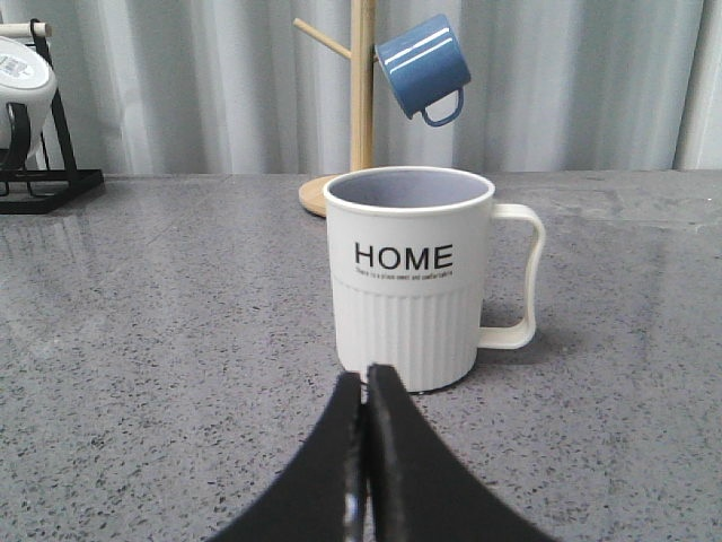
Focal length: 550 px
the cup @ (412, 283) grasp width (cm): 9.9
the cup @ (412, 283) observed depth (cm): 24.0
